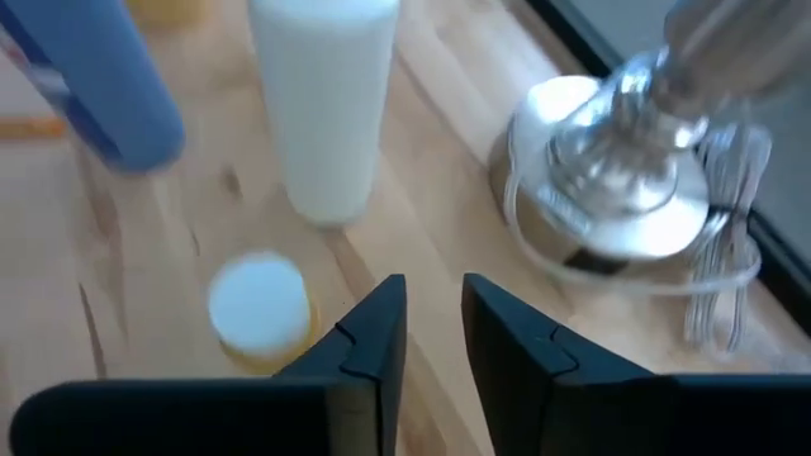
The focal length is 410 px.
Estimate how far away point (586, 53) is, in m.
0.320
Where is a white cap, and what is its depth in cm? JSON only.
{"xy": [257, 293], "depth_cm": 11.5}
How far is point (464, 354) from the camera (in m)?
0.215
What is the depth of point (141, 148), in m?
0.216
